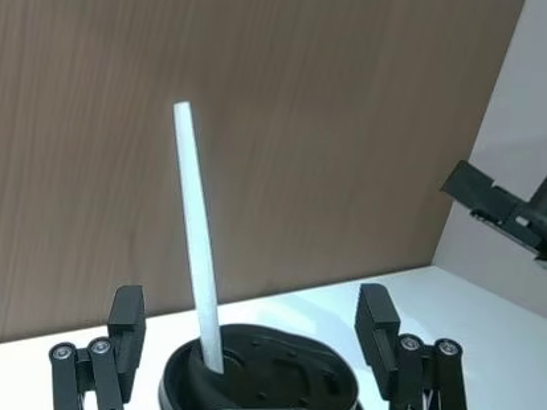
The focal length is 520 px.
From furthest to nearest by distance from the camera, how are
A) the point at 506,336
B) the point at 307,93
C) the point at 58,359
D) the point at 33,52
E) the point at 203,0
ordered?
the point at 506,336
the point at 307,93
the point at 203,0
the point at 33,52
the point at 58,359

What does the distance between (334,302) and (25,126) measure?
428 millimetres

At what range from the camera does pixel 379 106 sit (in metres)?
0.600

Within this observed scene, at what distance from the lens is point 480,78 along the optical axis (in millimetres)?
737

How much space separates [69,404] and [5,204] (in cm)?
25.1

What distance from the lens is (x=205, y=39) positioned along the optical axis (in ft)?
1.342

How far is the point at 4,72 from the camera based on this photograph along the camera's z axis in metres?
0.317

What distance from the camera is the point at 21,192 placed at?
356mm

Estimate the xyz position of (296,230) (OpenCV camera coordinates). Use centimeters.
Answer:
(2.4, 2.8, 58.8)

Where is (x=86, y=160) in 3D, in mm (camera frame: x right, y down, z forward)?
(-140, -33, 380)

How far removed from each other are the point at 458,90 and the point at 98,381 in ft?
2.182

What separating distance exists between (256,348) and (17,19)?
0.805 feet

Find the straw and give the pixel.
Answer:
(198, 236)

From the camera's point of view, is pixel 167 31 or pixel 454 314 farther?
pixel 454 314

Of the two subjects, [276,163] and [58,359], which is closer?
[58,359]

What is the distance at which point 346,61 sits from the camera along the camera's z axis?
531 mm

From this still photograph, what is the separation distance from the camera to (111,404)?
0.145m

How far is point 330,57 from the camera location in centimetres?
51.3
